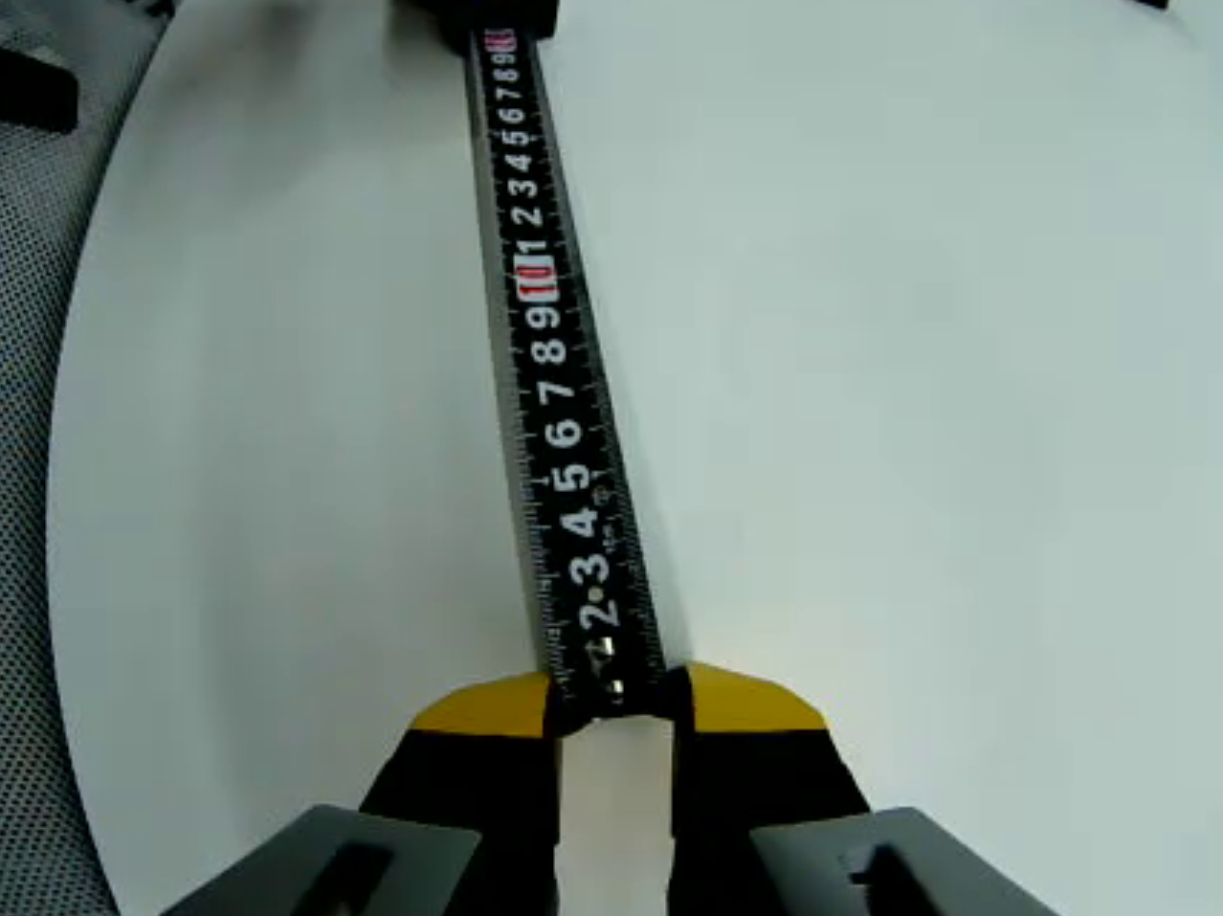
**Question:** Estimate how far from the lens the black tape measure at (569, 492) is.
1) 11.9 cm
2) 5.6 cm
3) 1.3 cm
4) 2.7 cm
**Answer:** 1) 11.9 cm

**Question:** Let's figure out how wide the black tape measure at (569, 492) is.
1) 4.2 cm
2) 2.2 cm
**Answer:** 2) 2.2 cm

